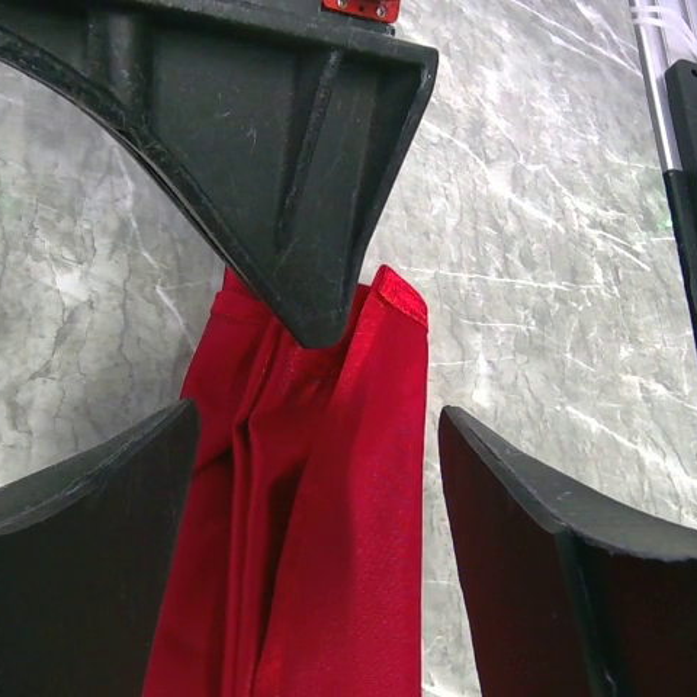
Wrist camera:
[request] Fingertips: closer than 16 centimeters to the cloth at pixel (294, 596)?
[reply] Yes
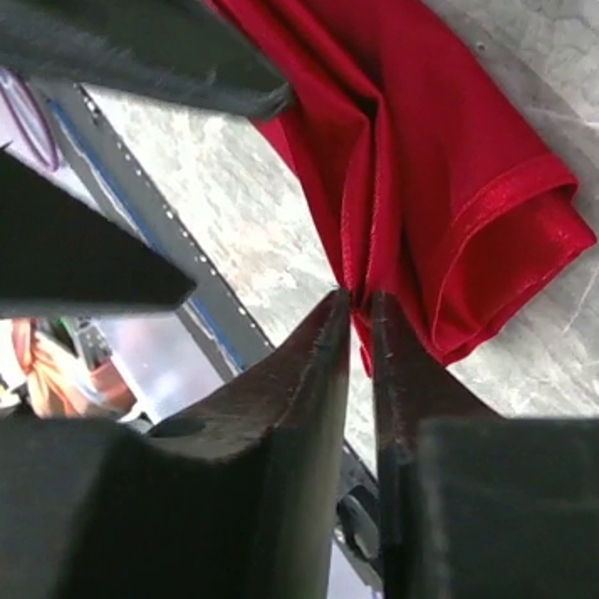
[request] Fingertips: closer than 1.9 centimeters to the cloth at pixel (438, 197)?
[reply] No
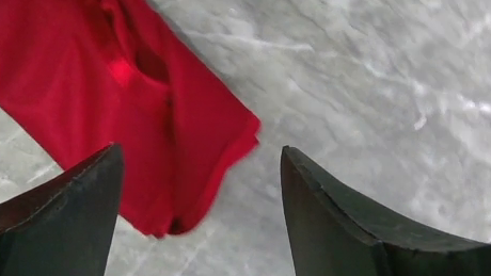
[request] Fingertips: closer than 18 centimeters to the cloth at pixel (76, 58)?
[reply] Yes
